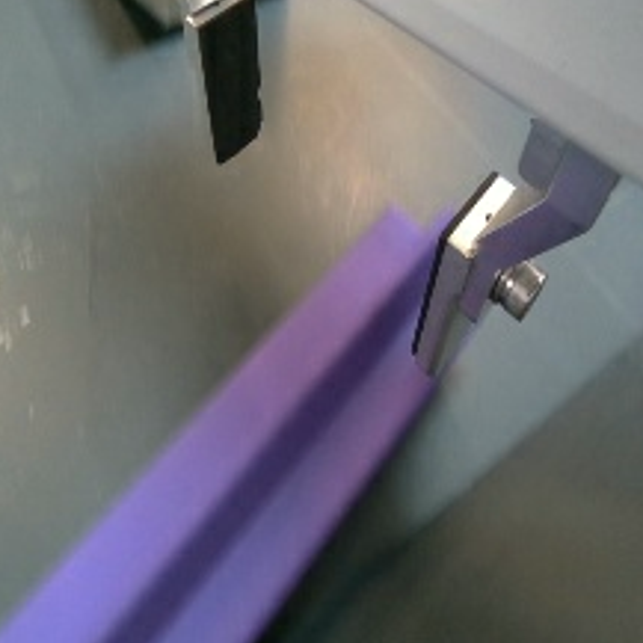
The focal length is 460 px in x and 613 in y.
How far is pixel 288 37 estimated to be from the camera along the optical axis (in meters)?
0.249

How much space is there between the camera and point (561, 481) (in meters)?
0.129

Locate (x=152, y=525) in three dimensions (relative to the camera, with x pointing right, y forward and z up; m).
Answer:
(-0.042, 0.113, -0.038)

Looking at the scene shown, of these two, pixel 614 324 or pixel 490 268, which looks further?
pixel 614 324

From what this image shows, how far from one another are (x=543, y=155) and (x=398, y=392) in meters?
0.067

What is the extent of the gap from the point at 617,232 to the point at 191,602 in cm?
19.9

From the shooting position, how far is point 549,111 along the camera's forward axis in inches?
2.62

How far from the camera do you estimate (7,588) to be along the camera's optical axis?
13.1 centimetres

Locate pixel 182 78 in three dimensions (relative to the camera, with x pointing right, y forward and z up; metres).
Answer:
(-0.071, 0.231, 0.093)

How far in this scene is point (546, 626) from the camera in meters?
0.097

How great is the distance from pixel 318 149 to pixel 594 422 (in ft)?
0.452

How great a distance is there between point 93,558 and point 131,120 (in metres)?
0.161

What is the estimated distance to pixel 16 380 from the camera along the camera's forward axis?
0.158m

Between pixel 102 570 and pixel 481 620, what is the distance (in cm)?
8.9

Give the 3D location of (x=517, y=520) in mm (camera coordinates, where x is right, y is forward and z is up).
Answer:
(52, 125, -40)

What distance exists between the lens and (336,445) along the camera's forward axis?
0.134 meters

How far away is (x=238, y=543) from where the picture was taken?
120 millimetres

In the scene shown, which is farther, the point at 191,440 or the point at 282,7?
the point at 282,7

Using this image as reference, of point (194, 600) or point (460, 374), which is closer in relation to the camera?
point (194, 600)

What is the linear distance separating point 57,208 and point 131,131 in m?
0.044

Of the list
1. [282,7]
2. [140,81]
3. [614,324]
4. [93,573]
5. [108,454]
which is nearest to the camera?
[93,573]

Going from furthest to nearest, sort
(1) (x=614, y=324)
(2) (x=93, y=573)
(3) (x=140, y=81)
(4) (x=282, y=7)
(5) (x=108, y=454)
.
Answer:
(4) (x=282, y=7) > (3) (x=140, y=81) > (1) (x=614, y=324) > (5) (x=108, y=454) > (2) (x=93, y=573)

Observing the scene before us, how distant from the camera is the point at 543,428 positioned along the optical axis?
0.153 meters
